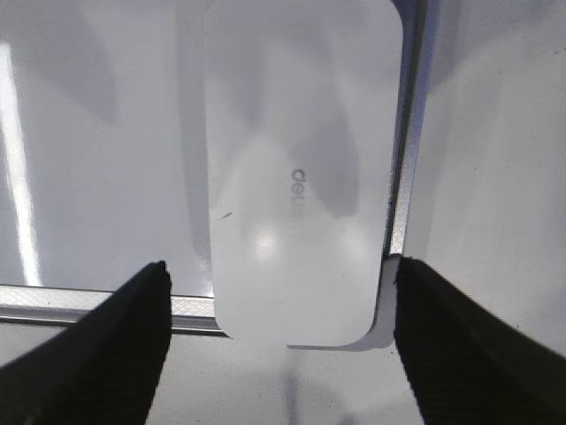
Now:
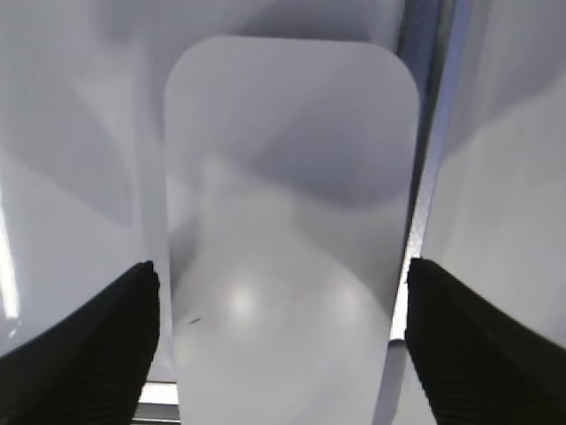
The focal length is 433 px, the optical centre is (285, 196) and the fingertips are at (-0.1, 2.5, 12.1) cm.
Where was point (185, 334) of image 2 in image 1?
[219, 228]
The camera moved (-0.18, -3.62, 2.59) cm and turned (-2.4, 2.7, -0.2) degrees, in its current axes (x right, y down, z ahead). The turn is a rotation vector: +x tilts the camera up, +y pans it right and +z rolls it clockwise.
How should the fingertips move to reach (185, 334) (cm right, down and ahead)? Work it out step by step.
Same point in image 1: (219, 228)
Lens distortion: small
Without the rotation = (219, 228) rotated by (2.4, -2.7, 0.2) degrees = (198, 210)
Parallax in y = 210 - 334 = -124 px
Pixels from centre = 210 - 196 = 14 px
Depth = (focal length * move down - pixels from centre * move ahead) / parallax = (433 * (-3.62) - 14 * 2.59) / (-124) = (-1567.46 - 36.26) / (-124) = -1603.72 / (-124) = 12.9 cm
Right of the camera = (x - centre x) * depth / focal length = (185 - 285) * 12.9 / 433 = -3.0 cm
Down from the camera = (y - centre y) * depth / focal length = (334 - 196) * 12.9 / 433 = 4.1 cm
Offset = (right, down, depth) - fingertips = (-3.0, 4.1, 12.9) - (-0.1, 2.5, 12.1) = (-2.9, 1.6, 0.8) cm
Between the fingers? no
